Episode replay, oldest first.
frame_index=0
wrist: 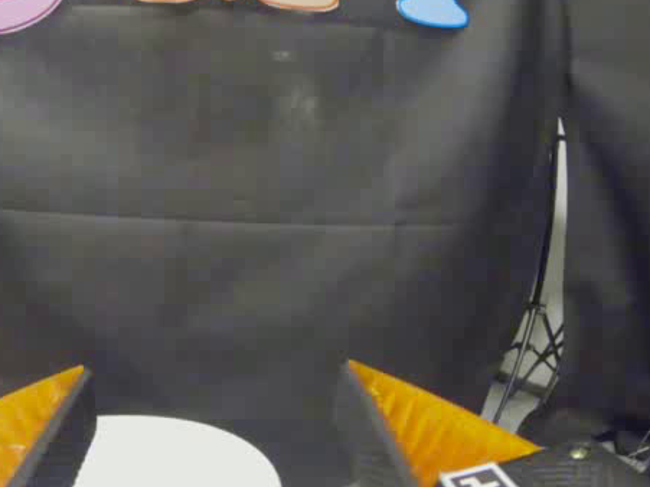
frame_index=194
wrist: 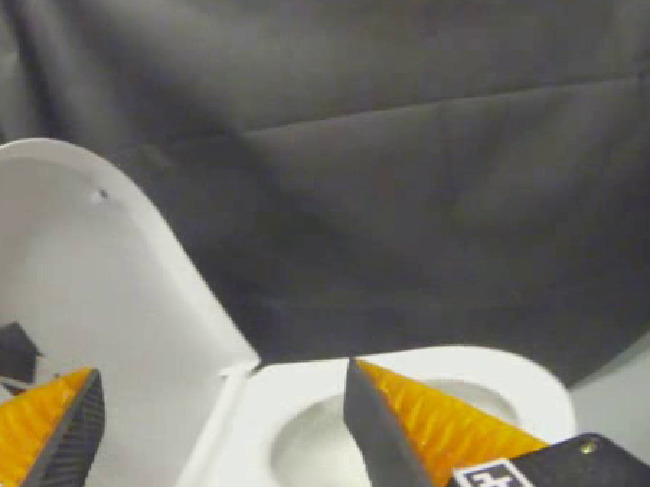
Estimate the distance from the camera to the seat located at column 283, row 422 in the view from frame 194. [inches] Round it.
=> 21
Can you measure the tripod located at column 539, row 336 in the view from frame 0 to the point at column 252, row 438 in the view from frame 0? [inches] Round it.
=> 29
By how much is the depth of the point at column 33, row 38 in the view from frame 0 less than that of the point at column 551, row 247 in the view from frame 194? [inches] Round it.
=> 6
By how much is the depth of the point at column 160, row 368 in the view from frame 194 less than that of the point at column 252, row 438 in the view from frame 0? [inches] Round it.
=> 10
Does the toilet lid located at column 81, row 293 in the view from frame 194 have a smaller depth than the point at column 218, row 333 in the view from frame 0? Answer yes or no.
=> Yes.
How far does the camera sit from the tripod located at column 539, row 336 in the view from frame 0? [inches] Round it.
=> 42
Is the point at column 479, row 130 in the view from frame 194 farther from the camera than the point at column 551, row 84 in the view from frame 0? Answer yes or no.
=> No.
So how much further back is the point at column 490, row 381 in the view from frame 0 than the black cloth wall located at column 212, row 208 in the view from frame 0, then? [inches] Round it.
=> 9
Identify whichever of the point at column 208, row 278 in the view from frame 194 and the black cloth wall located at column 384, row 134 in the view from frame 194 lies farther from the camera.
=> point at column 208, row 278 in the view from frame 194
